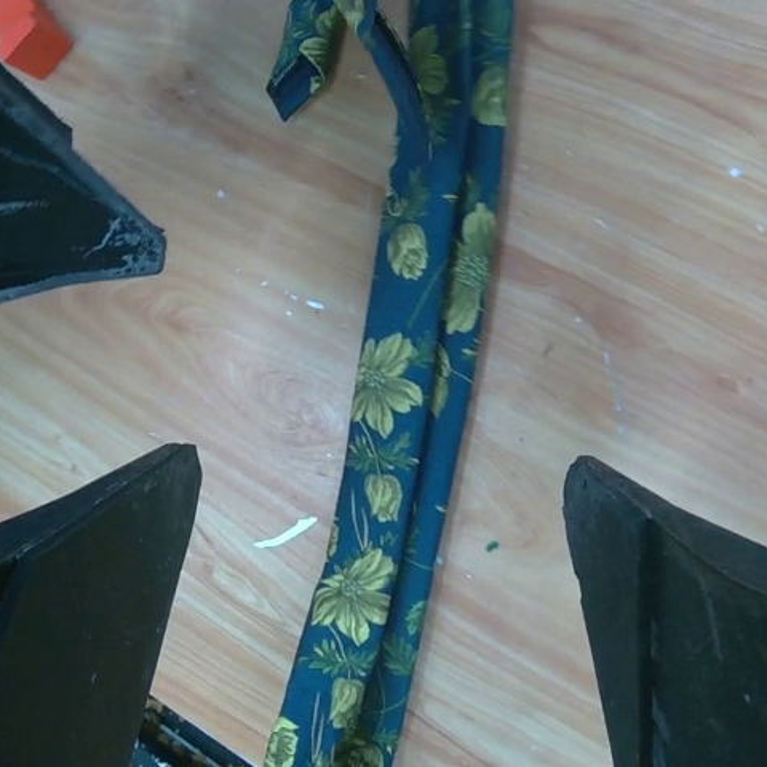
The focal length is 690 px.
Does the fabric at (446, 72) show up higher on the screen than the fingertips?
yes
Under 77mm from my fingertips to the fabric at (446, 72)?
no
